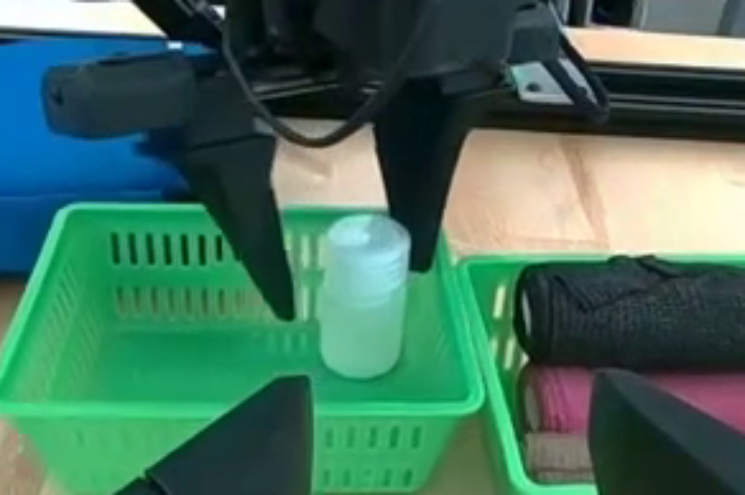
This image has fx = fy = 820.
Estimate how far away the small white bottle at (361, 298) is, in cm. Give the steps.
Actual span ~ 6.5 cm
Opposite edges: (356, 378), (368, 216)
Span in pixels = sqrt((368 - 356)**2 + (378 - 216)**2) = 162 px
Distance from the camera = focal length * actual span / span in pixels = 820 * 6.5 / 162 = 32.9 cm
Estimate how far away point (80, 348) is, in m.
0.322
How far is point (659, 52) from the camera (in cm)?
60.8
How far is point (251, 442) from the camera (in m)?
0.082
